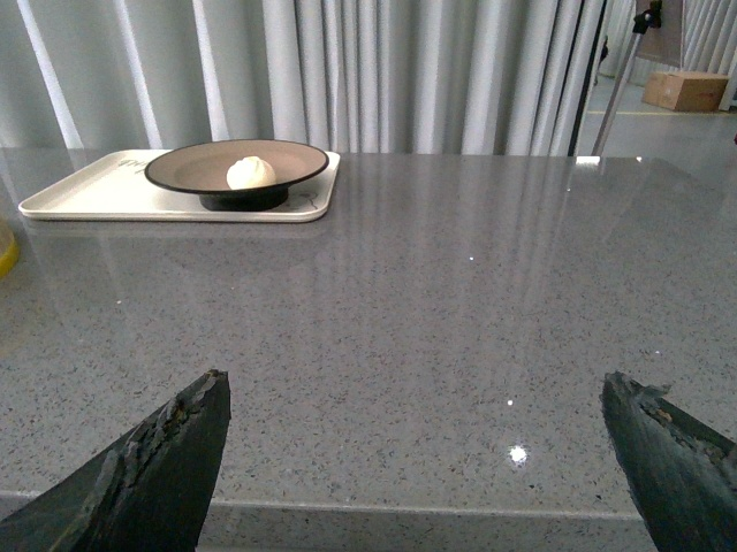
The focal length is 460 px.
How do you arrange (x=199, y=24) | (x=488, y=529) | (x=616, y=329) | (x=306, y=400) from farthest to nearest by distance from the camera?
(x=199, y=24)
(x=616, y=329)
(x=306, y=400)
(x=488, y=529)

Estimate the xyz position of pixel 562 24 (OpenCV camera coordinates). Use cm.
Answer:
(29.8, -39.7, 69.9)

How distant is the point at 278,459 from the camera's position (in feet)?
0.84

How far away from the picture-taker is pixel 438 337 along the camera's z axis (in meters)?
0.35

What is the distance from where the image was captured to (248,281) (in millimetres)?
426

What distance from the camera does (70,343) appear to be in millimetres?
347

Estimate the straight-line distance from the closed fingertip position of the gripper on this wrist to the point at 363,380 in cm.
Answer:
21.6

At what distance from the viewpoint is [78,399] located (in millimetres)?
296

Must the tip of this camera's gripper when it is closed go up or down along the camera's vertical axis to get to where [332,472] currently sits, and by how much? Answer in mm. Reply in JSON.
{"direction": "down", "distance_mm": 82}

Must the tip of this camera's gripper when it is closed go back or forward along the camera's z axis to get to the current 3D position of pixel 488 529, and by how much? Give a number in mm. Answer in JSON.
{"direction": "forward", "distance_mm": 126}

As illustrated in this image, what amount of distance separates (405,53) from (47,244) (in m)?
0.58

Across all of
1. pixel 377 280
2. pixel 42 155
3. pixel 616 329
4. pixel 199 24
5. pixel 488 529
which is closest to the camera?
pixel 488 529

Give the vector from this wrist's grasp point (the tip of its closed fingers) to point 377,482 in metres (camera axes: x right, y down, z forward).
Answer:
(-0.003, 0.085, 0.144)

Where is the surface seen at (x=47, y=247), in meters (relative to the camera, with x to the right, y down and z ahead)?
(-0.345, -0.036, 0.488)

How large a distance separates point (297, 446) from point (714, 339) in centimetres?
32.4

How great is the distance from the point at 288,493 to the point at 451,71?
2.364ft

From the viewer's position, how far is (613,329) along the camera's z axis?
36.2 cm

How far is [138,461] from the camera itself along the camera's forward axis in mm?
70

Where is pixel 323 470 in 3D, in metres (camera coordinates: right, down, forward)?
(-0.025, 0.104, 0.250)

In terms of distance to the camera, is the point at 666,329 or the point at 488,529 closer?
the point at 488,529

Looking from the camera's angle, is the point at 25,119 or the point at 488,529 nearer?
the point at 488,529

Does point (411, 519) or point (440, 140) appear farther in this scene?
point (440, 140)

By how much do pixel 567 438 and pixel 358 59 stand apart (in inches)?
25.81

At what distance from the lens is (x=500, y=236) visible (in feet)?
1.69

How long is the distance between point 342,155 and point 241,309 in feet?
1.56

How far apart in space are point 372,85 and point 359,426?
61.8cm

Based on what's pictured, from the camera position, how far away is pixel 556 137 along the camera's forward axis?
2.612 feet
